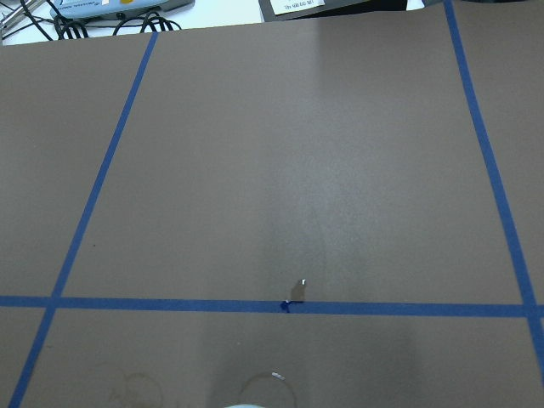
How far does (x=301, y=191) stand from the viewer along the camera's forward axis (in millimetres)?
384

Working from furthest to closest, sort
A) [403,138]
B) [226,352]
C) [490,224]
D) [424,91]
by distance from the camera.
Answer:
1. [424,91]
2. [403,138]
3. [490,224]
4. [226,352]

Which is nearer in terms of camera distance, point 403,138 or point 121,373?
point 121,373

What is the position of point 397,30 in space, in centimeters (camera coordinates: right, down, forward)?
(15.9, -22.0, 49.9)

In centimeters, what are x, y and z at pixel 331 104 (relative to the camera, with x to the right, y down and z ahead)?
(6.7, -11.1, 44.3)

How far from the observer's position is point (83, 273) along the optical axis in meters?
0.365

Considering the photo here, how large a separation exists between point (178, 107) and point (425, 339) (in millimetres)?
361

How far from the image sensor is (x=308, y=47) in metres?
0.503

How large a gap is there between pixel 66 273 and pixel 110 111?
0.697 feet

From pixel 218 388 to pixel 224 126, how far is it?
272 millimetres

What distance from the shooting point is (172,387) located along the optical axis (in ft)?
0.990

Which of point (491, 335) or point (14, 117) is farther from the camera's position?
point (14, 117)

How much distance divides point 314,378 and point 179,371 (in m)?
0.105

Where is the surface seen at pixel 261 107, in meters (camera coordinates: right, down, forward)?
(-0.012, -0.110, 0.454)

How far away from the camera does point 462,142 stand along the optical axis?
0.392 metres

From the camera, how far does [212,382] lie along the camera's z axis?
0.300 metres

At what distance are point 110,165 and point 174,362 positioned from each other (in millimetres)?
232

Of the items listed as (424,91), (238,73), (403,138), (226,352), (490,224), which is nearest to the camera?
(226,352)

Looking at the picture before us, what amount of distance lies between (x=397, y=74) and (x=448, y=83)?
0.186ft

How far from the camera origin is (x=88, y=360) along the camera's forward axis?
321mm

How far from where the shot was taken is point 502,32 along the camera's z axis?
0.472 metres

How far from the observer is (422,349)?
0.294m

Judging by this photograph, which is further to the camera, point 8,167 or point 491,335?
point 8,167
